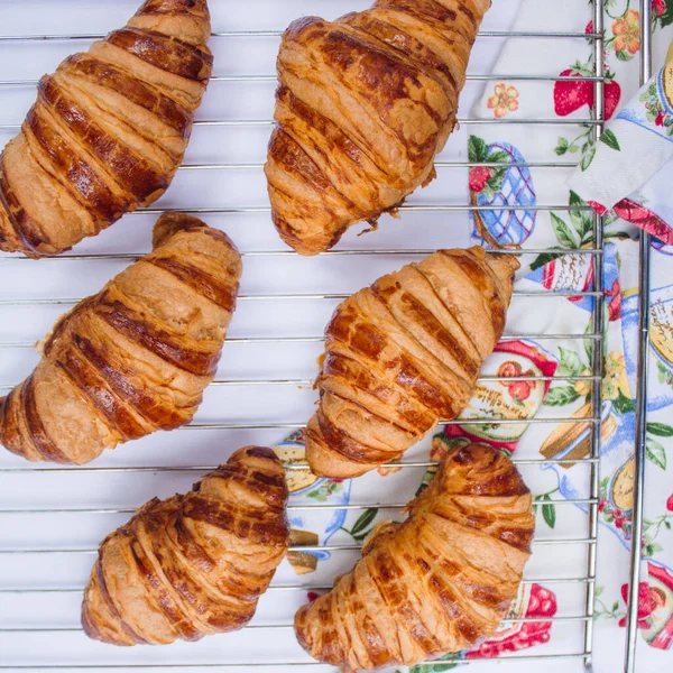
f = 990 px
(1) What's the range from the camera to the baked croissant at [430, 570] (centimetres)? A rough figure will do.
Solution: 51 centimetres
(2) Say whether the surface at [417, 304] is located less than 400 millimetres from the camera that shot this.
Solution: nope
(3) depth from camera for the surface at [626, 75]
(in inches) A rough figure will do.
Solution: 21 inches
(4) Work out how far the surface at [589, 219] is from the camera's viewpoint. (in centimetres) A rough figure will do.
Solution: 55 centimetres
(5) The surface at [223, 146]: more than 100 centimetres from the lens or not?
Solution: nope
